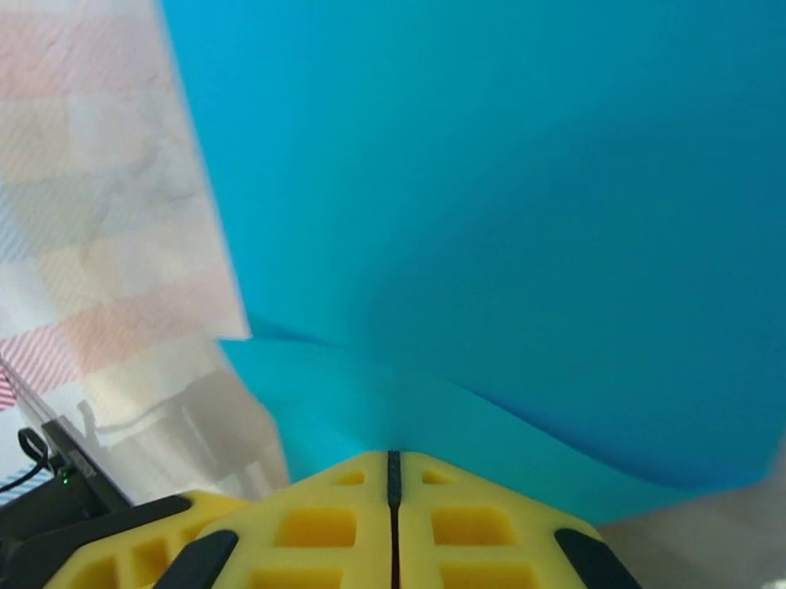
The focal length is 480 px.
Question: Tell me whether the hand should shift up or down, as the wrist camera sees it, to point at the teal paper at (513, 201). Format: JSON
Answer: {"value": "up"}

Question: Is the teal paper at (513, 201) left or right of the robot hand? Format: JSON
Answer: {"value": "right"}

